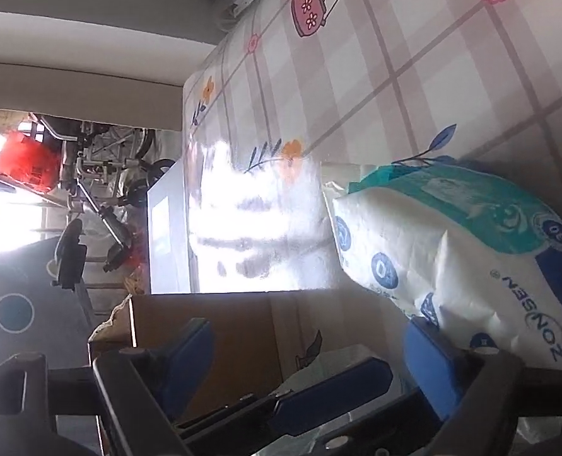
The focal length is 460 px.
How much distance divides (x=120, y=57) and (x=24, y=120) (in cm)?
100.9

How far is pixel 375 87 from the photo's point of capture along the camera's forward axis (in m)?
0.281

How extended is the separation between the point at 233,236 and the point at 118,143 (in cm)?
162.1

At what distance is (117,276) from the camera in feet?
8.241

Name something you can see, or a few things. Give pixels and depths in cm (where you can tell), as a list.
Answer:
- white-and-blue wipes pack [477, 263]: 12.2 cm
- cardboard box [225, 332]

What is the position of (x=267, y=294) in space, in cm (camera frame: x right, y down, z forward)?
(-1.1, 5.5, 39.0)

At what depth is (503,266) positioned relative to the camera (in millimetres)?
120

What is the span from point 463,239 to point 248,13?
16.15 inches

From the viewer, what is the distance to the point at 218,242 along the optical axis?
48.2cm

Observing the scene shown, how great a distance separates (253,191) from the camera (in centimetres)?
42.0

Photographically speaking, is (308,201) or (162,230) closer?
(308,201)

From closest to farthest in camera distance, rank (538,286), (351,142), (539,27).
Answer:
(538,286)
(539,27)
(351,142)

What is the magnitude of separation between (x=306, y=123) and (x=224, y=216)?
0.160 meters

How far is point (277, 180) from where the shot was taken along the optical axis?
38.4cm

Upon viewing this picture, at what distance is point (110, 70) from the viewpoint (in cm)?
157.0

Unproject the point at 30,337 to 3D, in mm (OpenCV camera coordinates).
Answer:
(-1319, 580, 2194)

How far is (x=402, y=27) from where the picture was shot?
260 millimetres

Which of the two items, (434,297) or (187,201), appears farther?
(187,201)
